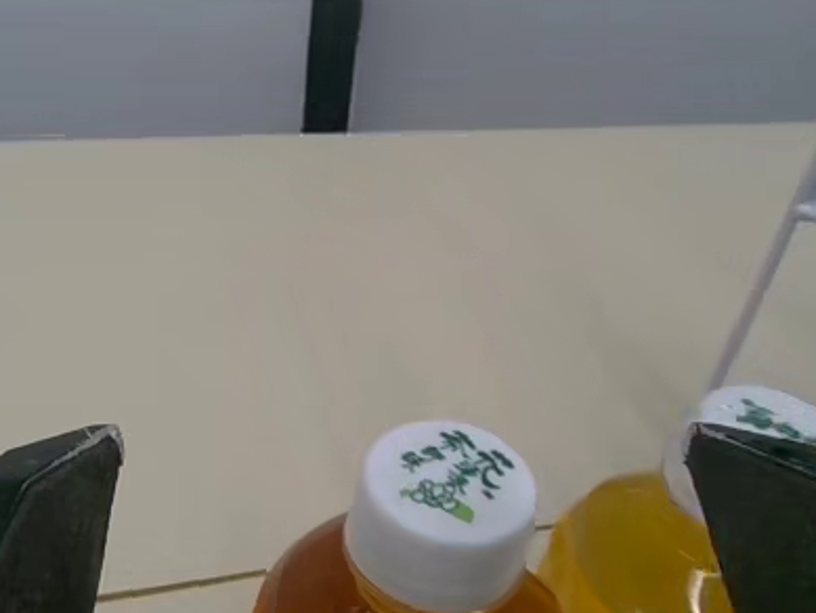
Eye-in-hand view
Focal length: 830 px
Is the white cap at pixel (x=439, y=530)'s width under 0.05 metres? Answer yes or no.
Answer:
yes
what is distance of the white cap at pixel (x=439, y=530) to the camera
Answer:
about 4.9 inches
